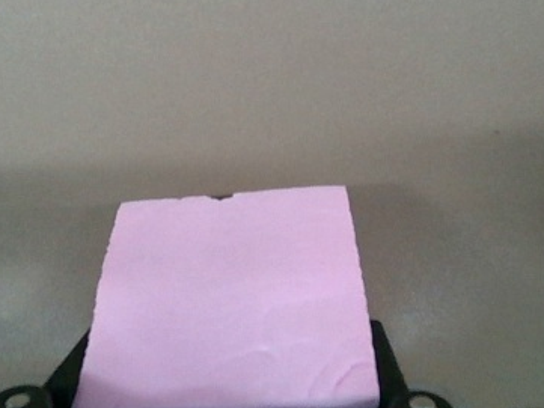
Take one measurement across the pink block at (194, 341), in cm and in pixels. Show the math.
True span ≈ 5.9 cm
Endpoints: (89, 341), (369, 341)
Span in pixels = 369 − 89 = 280 px
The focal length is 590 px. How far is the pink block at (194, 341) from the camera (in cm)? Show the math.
Distance from the camera = focal length × true span / span in pixels = 590 × 5.9 / 280 = 12.4 cm
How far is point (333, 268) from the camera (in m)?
0.136
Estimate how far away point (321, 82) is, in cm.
17.3
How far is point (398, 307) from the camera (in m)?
0.188
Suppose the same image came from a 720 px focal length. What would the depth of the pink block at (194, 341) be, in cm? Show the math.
Distance from the camera = focal length × true span / span in pixels = 720 × 5.9 / 280 = 15.2 cm
